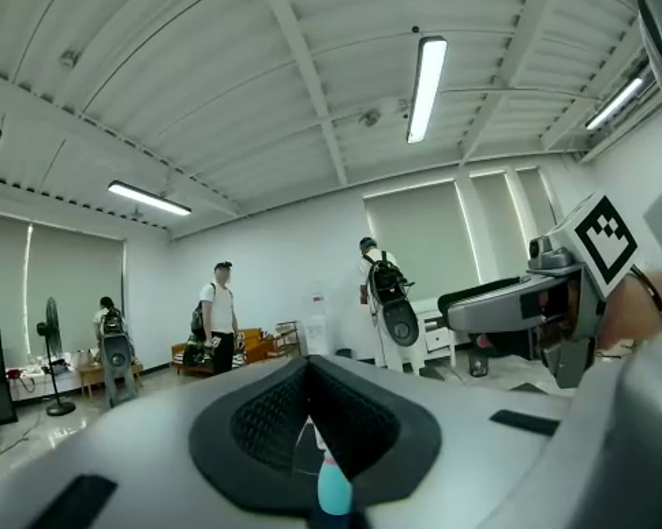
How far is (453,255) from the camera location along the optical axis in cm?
306.7

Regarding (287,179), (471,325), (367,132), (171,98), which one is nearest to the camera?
(471,325)

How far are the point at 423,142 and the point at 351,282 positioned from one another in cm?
228.4

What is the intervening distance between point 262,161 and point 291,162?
38.4cm

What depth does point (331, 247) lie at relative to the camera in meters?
3.220

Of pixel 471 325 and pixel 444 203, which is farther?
pixel 444 203

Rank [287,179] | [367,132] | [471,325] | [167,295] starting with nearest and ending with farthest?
[471,325] < [367,132] < [287,179] < [167,295]

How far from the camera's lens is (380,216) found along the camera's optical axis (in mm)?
3234

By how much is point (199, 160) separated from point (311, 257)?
6.872 feet

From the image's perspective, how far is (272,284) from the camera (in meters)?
3.281

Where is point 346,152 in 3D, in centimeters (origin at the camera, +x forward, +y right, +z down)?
(249.5, 22.4, -146.8)

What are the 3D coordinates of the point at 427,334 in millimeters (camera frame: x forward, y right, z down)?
(2368, 1187, 848)

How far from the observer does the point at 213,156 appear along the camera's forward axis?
6.417 feet

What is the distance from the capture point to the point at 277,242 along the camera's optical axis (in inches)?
131.40

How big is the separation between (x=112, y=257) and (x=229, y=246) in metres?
2.180

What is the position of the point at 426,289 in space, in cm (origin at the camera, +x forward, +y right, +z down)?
(309.4, 148.2, 39.1)

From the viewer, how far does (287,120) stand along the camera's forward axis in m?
1.749

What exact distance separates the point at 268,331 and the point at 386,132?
337.2cm

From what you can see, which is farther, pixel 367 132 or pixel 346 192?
pixel 346 192

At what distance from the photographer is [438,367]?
233.1cm

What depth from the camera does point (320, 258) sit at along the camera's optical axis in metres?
3.225

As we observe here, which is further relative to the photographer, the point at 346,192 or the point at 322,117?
the point at 346,192

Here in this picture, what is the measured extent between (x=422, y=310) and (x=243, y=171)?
9.615ft
